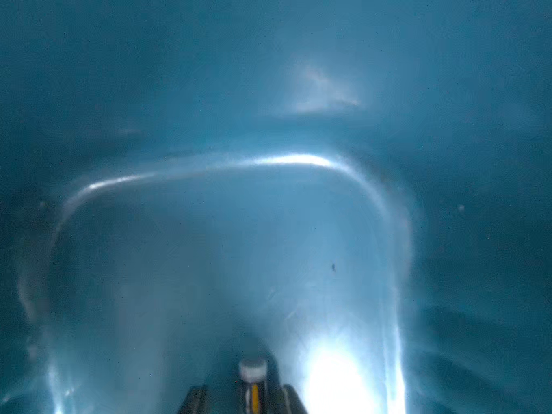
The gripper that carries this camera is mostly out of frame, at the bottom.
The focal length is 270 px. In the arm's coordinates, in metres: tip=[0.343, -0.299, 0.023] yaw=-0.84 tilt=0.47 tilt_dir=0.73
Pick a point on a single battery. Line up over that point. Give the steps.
Single battery: at (254, 404)
Spot straight below the gripper: (248, 398)
Gap right in the image: about 0.002 m
Gap up in the image: about -0.002 m
Image right, in the arm's axes = (cos(yaw), sin(yaw)) = (cos(-0.84), sin(-0.84)) = (0.667, -0.745)
Image up, in the arm's axes = (-sin(yaw), cos(yaw)) = (0.745, 0.667)
Move = gap right * image right + gap up * image up = 0.002 * (0.667, -0.745) + (-0.002) * (0.745, 0.667) = (0.000, -0.003) m
Goal = tip + move = (0.343, -0.299) + (0.000, -0.003) = (0.343, -0.302) m
Distance to move = sqrt(0.000^2 + (-0.003)^2) = 0.003 m
Lined up before moving (within 0.02 m)? 0.003 < 0.02, so yes
